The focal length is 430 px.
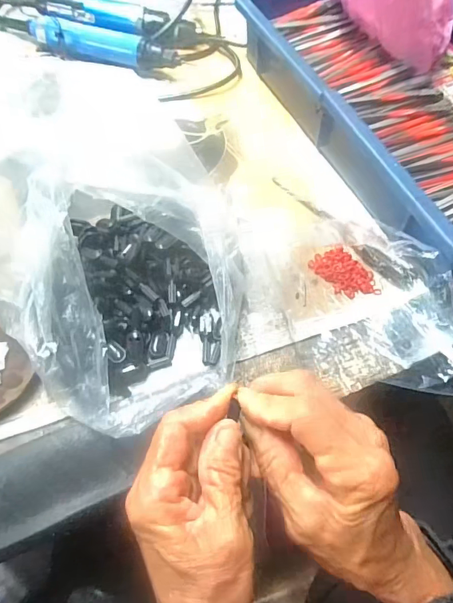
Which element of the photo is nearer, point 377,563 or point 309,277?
point 377,563

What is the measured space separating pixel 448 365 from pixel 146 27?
0.534 meters

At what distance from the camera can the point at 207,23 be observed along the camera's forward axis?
23.53 inches

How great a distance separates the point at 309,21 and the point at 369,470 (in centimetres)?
52.4

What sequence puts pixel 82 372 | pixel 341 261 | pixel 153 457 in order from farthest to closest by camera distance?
1. pixel 341 261
2. pixel 82 372
3. pixel 153 457

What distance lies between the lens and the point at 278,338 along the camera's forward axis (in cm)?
36.4

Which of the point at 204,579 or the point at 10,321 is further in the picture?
the point at 10,321

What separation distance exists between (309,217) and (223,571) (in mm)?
330

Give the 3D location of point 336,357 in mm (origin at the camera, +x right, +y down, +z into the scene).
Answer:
(91, 47, 357)

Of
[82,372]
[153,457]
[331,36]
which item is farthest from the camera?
[331,36]

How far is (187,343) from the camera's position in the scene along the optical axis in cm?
36.5

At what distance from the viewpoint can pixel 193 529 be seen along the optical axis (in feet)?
0.635

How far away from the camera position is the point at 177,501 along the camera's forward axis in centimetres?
19.7

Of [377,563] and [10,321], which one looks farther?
[10,321]

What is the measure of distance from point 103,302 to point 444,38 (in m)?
0.498

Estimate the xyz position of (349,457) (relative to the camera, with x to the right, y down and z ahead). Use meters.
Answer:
(0.054, 0.069, 0.188)

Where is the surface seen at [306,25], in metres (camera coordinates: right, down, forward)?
(0.096, -0.330, 0.512)

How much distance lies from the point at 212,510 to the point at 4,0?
26.42 inches

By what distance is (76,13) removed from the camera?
1.756 feet

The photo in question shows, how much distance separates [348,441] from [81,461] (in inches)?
7.74

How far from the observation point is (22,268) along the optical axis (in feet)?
1.067

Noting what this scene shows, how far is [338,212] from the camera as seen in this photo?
1.411 feet

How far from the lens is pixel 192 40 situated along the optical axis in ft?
1.835
